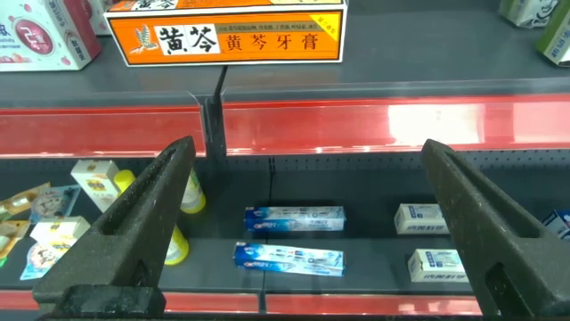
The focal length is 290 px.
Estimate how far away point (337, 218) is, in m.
0.588
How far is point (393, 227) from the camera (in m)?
0.600
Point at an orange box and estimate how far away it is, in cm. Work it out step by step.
Pixel: (227, 34)
Edge pixels: (116, 42), (344, 32)
Span in pixels = √((344 − 116)² + (42 − 32)²) = 228 px
Actual span ≈ 18.8 cm
Distance from the camera = focal length × actual span ÷ span in pixels = 290 × 18.8 ÷ 228 = 23.9 cm
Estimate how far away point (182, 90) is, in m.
0.223
